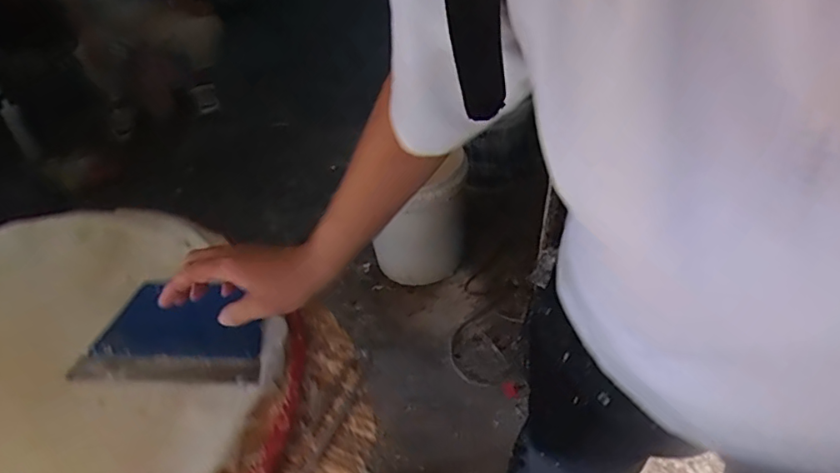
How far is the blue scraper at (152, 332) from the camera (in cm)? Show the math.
Endpoints: (66, 374), (259, 375)
Real size ≈ 19.8 cm
Apparent size = √((259 − 66)² + (375 − 374)²) = 193 px
Focal length ≈ 570 px
Distance from the camera = focal length × real size / apparent size = 570 × 19.8 / 193 = 58.5 cm
